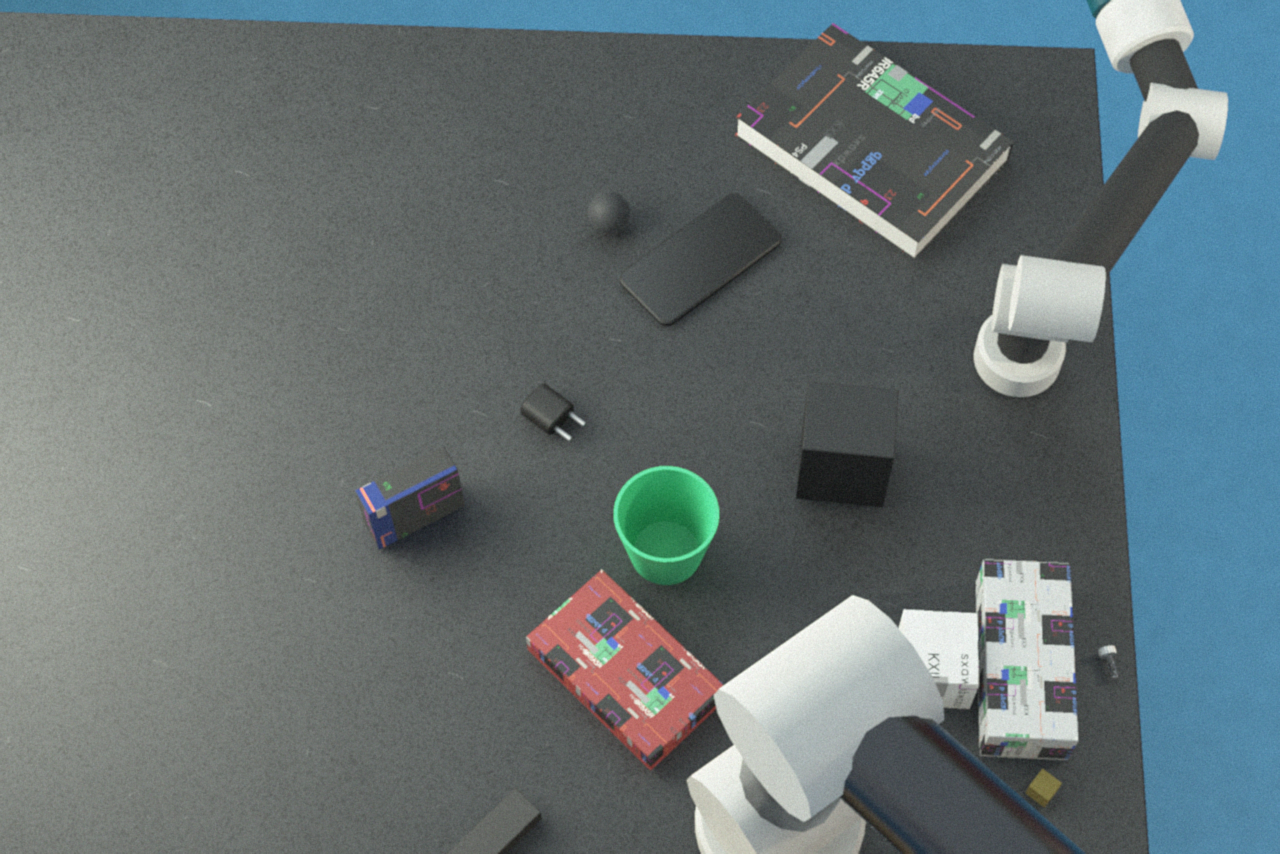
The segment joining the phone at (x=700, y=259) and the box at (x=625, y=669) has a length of 42 centimeters.
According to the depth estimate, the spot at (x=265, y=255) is 192 centimeters from the camera.
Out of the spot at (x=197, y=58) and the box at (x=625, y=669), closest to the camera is the box at (x=625, y=669).
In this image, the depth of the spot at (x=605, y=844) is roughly 166 centimeters.
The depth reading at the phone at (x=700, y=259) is 190 centimeters.
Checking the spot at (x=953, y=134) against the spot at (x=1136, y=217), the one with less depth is the spot at (x=1136, y=217).
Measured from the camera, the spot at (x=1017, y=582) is 170 centimeters away.
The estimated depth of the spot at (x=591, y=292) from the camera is 190 centimeters.
